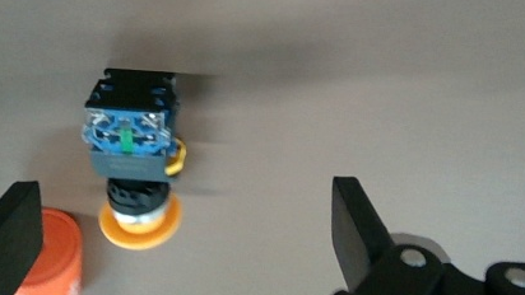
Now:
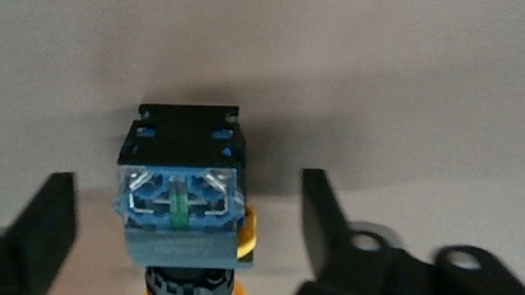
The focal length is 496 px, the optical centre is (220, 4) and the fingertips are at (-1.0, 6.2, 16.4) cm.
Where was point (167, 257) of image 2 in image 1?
[119, 172]
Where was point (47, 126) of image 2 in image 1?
[41, 80]
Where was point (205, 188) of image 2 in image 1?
[142, 126]
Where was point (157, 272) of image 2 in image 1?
[113, 182]
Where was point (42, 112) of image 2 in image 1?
[37, 70]
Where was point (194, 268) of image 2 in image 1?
[137, 180]
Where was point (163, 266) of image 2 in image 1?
[117, 178]
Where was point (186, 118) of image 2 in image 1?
[135, 79]
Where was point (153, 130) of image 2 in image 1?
[111, 86]
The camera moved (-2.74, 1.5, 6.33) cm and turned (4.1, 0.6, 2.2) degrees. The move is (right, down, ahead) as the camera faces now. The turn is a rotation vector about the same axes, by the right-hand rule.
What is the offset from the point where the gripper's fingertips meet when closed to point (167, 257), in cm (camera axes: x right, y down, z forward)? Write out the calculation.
Same point in image 1: (119, 172)
Lens distortion: small
Without the rotation = (119, 172) rotated by (-4.1, -0.6, -2.2) degrees = (118, 217)
Disparity in x = 118 - 167 = -49 px
Pixels from centre = 118 - 220 = -102 px
Depth = (focal length * move right - pixels from centre * move ahead) / disparity = (496 * (-2.74) - (-102) * 6.33) / (-49) = (-1359.04 - (-645.66)) / (-49) = -713.38 / (-49) = 14.6 cm
Right of the camera = (x - centre x) * depth / focal length = (167 - 220) * 14.6 / 496 = -1.6 cm
Down from the camera = (y - centre y) * depth / focal length = (257 - 4) * 14.6 / 496 = 7.4 cm
Offset = (right, down, depth) - fingertips = (-1.6, 7.4, 14.6) - (-1.0, 6.2, 16.4) = (-0.6, 1.2, -1.8) cm
Between the fingers? maybe
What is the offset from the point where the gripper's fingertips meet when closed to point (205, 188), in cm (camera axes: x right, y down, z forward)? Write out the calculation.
Same point in image 1: (142, 126)
Lens distortion: small
Without the rotation = (142, 126) rotated by (-4.1, -0.6, -2.2) degrees = (141, 168)
Disparity in x = 141 - 205 = -64 px
Pixels from centre = 141 - 220 = -79 px
Depth = (focal length * move right - pixels from centre * move ahead) / disparity = (496 * (-2.74) - (-79) * 6.33) / (-64) = (-1359.04 - (-500.07)) / (-64) = -858.97 / (-64) = 13.4 cm
Right of the camera = (x - centre x) * depth / focal length = (205 - 220) * 13.4 / 496 = -0.4 cm
Down from the camera = (y - centre y) * depth / focal length = (188 - 4) * 13.4 / 496 = 5.0 cm
Offset = (right, down, depth) - fingertips = (-0.4, 5.0, 13.4) - (-1.0, 6.2, 16.4) = (0.6, -1.2, -3.0) cm
Between the fingers? maybe
